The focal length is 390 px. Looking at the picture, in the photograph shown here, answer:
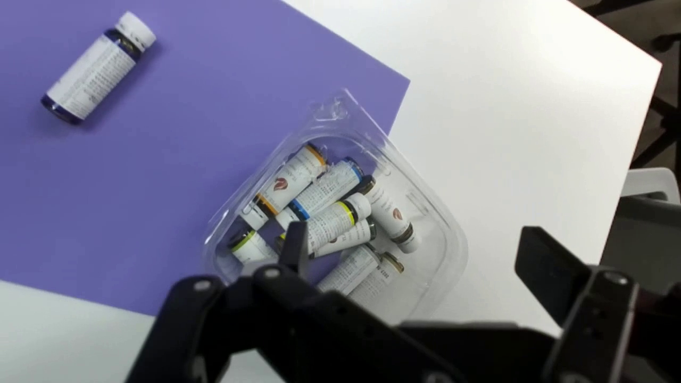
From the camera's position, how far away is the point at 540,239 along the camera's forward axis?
14.3 cm

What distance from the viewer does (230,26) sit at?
28.5cm

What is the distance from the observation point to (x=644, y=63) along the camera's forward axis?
0.460 m

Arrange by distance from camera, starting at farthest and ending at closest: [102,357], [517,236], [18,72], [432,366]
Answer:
[517,236] → [102,357] → [18,72] → [432,366]

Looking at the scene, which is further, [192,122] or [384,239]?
[384,239]

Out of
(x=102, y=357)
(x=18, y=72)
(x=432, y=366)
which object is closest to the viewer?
(x=432, y=366)

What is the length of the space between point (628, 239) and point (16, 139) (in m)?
0.757

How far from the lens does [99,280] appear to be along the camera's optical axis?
0.279 m

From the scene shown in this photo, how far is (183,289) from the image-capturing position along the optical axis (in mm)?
105

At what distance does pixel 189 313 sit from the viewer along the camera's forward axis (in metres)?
0.096

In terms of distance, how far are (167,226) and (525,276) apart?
0.244 m

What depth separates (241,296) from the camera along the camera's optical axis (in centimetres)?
11.3

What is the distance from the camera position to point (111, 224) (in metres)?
0.276

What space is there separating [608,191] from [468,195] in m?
0.207

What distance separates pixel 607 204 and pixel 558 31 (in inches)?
8.49

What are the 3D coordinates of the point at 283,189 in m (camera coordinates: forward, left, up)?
(0.296, 0.044, 0.003)

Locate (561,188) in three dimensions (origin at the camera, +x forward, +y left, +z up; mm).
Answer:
(437, -246, 6)

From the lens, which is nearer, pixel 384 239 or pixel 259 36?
pixel 259 36

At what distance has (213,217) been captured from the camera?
0.301 meters

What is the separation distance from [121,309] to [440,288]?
0.282 metres

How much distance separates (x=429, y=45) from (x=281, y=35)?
135mm

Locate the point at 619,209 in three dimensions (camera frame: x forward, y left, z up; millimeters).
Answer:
(596, -423, -25)

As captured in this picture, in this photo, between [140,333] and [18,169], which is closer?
[18,169]
